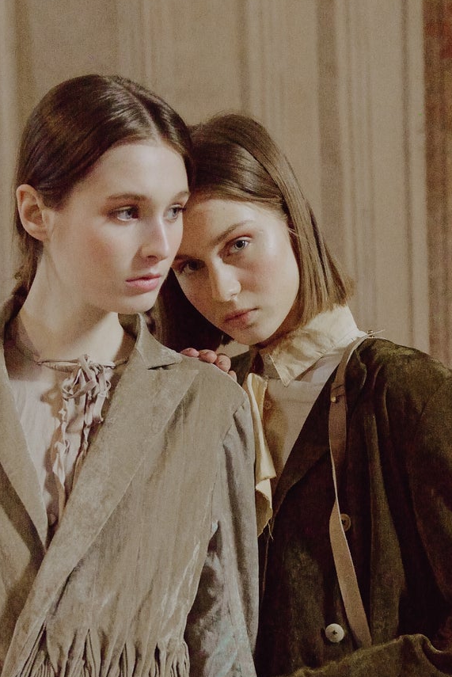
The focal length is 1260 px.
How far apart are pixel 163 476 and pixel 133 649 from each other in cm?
19

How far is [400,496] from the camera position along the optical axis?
4.93 ft

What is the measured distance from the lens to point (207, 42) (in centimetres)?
474

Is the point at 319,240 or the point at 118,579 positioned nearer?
the point at 118,579

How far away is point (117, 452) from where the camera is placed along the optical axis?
4.33 feet

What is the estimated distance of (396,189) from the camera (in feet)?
13.3

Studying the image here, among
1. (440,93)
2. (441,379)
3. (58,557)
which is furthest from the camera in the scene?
(440,93)

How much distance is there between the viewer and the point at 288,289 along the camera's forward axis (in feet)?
5.20

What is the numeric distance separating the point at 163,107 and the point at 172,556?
480 millimetres

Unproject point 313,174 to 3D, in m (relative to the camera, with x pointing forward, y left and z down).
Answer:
(4.31, -0.29, -0.54)

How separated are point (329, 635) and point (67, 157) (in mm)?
625

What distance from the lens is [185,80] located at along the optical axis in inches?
191

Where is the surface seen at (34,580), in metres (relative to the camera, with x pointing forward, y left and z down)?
(1.27, 0.20, 0.25)

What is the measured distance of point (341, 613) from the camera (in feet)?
4.87

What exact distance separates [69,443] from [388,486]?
39 cm

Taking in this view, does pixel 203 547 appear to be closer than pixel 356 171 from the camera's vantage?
Yes

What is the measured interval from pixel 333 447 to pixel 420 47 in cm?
272

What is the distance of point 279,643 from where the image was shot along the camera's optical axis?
150 centimetres

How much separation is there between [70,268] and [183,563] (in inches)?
13.3

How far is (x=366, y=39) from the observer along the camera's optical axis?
4.15 metres

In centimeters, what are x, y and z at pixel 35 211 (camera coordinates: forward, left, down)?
(139, 21, -14)

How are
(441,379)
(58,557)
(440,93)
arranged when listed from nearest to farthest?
(58,557), (441,379), (440,93)

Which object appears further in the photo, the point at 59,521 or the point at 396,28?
the point at 396,28
